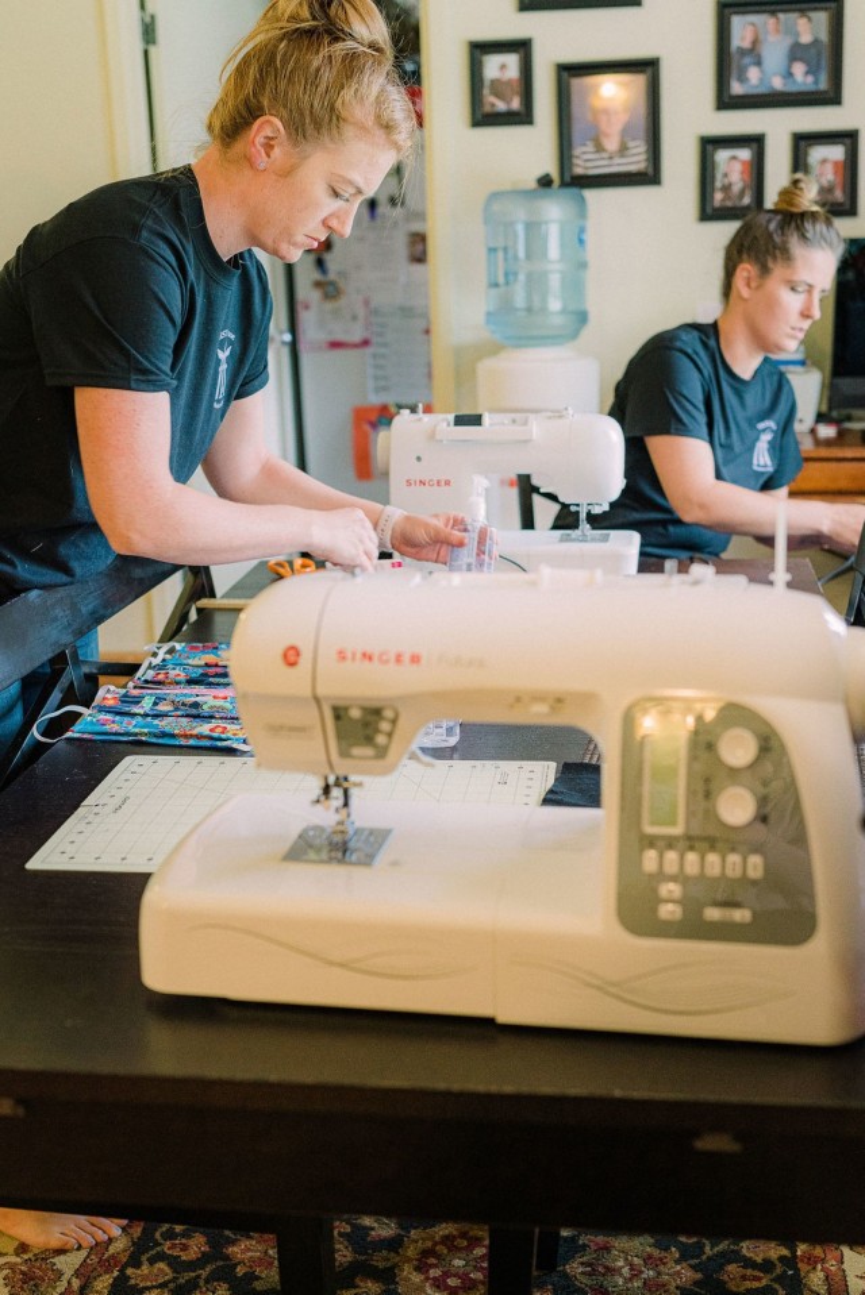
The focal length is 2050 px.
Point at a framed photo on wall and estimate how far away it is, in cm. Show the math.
Position in the image: (610, 123)
Edges: (608, 184), (610, 62)
Apparent size = sqrt((610 - 608)^2 + (184 - 62)^2) = 122 px
Real size ≈ 26.4 cm
Depth = focal length * real size / apparent size = 2050 * 26.4 / 122 = 443.6 cm
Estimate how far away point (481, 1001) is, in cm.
154.1
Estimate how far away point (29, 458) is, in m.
2.165
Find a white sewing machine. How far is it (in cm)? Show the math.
Position in the image: (503, 458)
Edges: (379, 439), (635, 531)
Apparent size = sqrt((635 - 379)^2 + (531 - 439)^2) = 272 px
Real size ≈ 33.6 cm
Depth = focal length * real size / apparent size = 2050 * 33.6 / 272 = 253.2 cm
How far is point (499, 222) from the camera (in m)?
4.602
